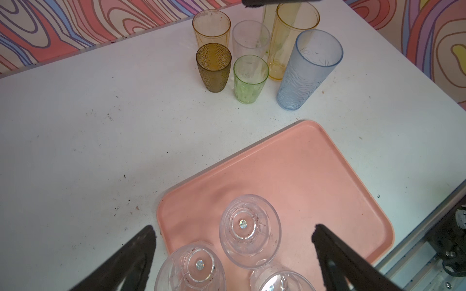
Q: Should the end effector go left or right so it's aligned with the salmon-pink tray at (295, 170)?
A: right
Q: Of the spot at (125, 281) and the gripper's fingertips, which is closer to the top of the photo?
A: the gripper's fingertips
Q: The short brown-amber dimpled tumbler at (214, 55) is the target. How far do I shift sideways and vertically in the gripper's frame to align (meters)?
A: left 0.040 meters; up 0.088 meters
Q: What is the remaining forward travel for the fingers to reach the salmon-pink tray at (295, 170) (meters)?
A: 0.219 meters
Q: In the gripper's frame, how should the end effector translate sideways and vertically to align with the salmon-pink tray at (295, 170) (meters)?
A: right 0.131 meters; down 0.114 meters
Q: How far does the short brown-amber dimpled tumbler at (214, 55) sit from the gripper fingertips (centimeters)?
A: 36.5 centimeters
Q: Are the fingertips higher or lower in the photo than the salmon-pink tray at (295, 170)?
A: lower
